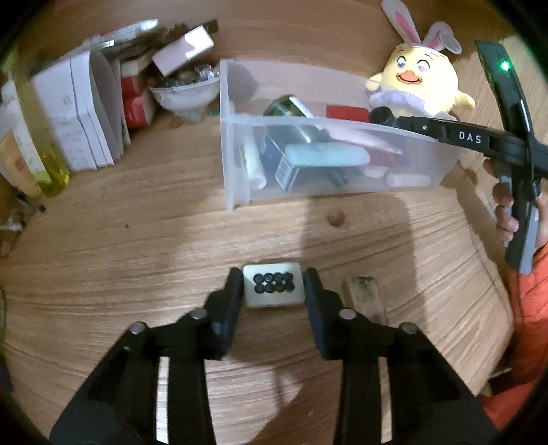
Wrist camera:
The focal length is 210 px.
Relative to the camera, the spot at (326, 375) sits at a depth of 99mm.
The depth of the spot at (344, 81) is 229mm.
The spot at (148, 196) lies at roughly 161mm from the camera.
